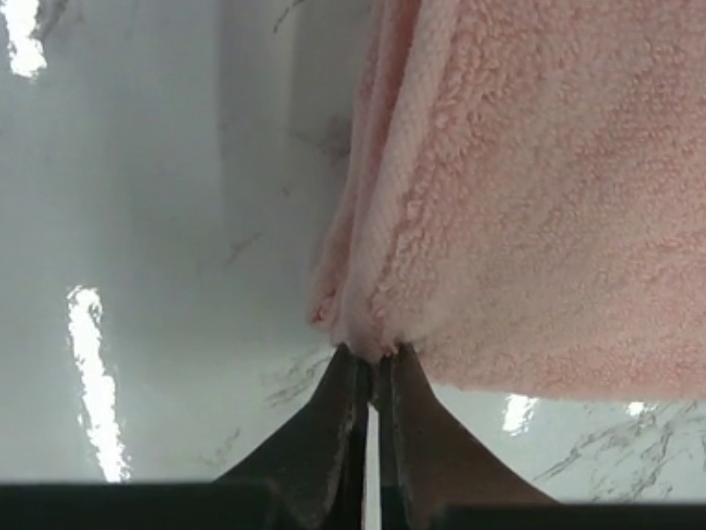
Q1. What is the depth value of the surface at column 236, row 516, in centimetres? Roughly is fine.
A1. roughly 3 cm

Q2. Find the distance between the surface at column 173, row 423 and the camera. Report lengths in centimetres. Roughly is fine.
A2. roughly 16 cm

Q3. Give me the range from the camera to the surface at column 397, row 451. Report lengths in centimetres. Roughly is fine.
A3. roughly 9 cm

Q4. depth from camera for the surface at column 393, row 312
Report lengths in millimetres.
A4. roughly 143 mm

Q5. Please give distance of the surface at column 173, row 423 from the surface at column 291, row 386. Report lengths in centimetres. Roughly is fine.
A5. roughly 3 cm

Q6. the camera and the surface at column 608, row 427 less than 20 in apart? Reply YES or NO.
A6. YES

